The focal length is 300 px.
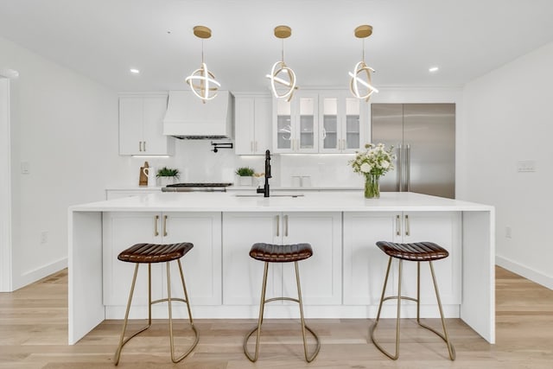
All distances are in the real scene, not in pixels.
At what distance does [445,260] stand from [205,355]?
181cm

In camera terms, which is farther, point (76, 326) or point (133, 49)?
point (133, 49)

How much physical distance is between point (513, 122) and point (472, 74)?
88 centimetres

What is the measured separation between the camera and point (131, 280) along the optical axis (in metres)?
2.21

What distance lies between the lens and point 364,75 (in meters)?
4.02

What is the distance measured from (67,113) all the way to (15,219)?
142 centimetres

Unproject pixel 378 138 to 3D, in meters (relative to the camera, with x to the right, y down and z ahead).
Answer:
(1.52, -0.68, 4.39)

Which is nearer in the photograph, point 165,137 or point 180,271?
point 180,271

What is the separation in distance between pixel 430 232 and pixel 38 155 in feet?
12.9

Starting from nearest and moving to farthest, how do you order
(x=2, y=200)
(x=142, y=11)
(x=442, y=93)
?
(x=142, y=11) → (x=2, y=200) → (x=442, y=93)

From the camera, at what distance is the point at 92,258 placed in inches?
82.2

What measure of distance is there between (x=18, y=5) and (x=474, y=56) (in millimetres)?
4304

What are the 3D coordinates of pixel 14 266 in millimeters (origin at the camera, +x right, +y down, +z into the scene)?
(-2561, 802, 2887)

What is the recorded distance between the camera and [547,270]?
296cm

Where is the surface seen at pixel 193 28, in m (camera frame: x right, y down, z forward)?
(-0.73, -1.38, 2.60)

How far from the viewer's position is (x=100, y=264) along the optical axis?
2.19 metres

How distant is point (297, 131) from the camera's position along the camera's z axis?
172 inches

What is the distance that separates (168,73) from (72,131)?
4.65ft

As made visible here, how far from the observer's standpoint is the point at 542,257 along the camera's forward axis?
9.96 feet

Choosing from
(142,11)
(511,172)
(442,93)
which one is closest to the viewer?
(142,11)

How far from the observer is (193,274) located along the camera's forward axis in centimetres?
220

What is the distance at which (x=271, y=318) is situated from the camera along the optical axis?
89.2 inches

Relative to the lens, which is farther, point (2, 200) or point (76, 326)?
point (2, 200)
